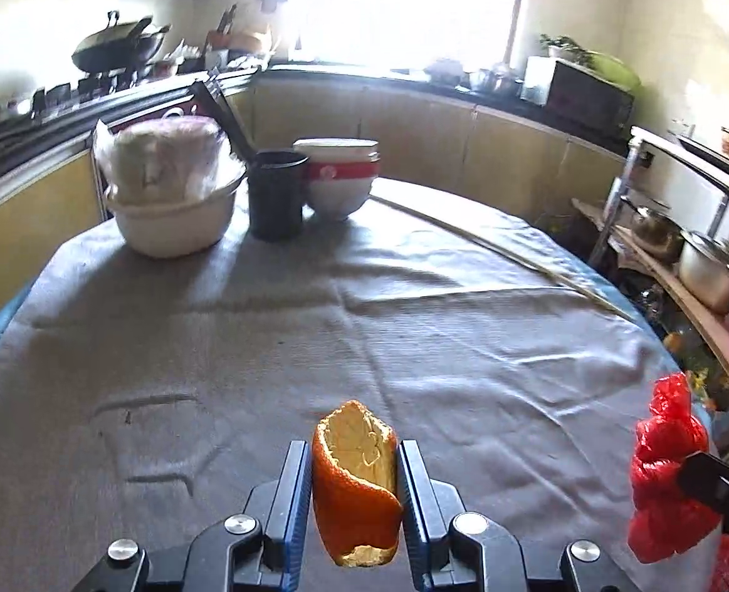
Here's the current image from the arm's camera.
Input: Less than 10 cm from the camera: is that where the spot at (163, 393) is?
Output: No
Input: Along the viewing direction, how far away is the spot at (568, 391) in cm? Leave out the unit.
Output: 33.0
Input: how far the spot at (59, 292) from the spot at (568, 391)
(Unit: cm) Leave out the unit.
Output: 56.5
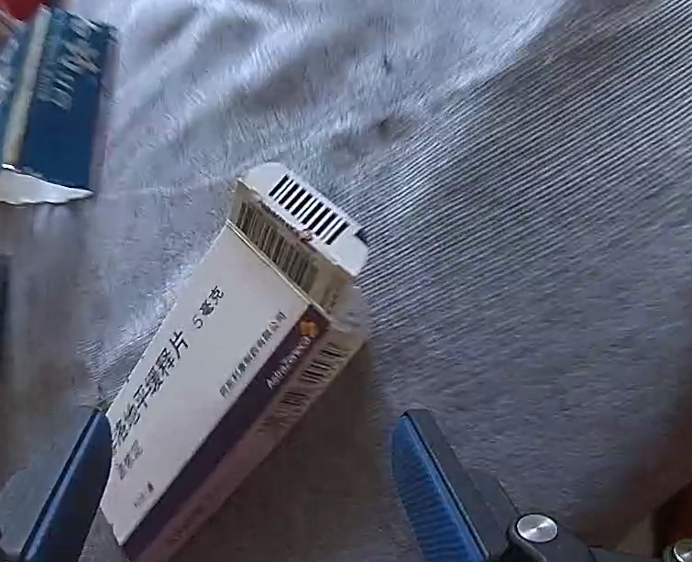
Input: Less than 30 cm from the camera: is that where the spot at (363, 506) is?
Output: Yes
Input: Along the viewing direction, how far away is the spot at (460, 151) in cm? Leave out the unit.
Output: 13.7
Input: how far the spot at (363, 506) from the spot at (460, 151)
(Unit: cm) Leave out the unit.
Output: 9.1
